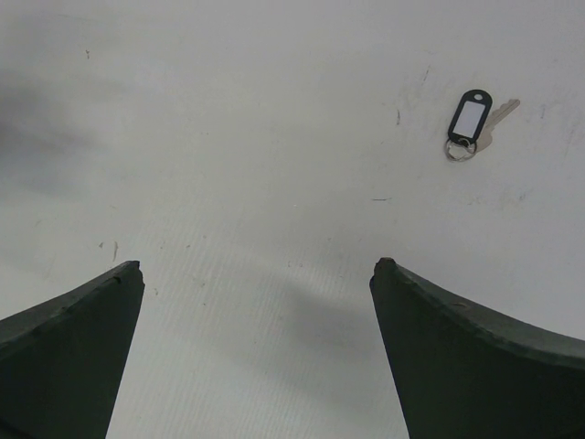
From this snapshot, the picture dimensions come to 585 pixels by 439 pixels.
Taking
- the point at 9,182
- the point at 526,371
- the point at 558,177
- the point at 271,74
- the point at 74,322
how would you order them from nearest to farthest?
the point at 526,371, the point at 74,322, the point at 558,177, the point at 271,74, the point at 9,182

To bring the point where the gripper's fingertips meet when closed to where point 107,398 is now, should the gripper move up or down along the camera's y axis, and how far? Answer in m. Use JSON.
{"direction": "down", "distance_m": 0.034}

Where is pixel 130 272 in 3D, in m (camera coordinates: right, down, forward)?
(-0.056, 0.018, 0.131)

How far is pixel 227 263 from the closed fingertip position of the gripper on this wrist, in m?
0.176

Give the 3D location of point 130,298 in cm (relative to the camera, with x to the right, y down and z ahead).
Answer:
(-5.6, 2.7, 13.0)

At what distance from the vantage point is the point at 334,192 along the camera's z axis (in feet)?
1.036

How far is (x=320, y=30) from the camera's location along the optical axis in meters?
0.349

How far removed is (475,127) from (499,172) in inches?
1.48

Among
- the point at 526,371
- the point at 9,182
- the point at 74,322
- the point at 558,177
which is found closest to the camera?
the point at 526,371

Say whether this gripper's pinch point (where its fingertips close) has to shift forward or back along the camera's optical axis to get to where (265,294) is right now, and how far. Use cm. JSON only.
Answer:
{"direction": "forward", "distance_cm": 15.9}

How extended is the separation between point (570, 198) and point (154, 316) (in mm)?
323

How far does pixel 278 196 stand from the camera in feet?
1.060

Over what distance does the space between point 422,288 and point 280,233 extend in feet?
0.679

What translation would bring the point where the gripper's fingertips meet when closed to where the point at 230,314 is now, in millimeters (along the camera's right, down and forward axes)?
(-36, 56, 161)

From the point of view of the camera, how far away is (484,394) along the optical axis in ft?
0.260

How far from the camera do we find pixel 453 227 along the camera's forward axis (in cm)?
29.5

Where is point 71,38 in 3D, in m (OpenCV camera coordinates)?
(-0.236, -0.194, 0.403)

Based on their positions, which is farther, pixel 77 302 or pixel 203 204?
pixel 203 204

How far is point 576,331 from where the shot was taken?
10.54 inches

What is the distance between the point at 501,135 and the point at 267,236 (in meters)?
0.190

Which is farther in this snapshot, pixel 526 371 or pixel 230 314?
pixel 230 314

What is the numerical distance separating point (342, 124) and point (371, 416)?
220mm

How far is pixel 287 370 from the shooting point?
0.293m

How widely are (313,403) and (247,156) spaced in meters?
0.201

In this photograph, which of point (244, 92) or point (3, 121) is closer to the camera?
point (244, 92)

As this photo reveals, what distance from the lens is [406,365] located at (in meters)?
0.119

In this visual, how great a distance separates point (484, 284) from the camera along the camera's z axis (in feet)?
0.928
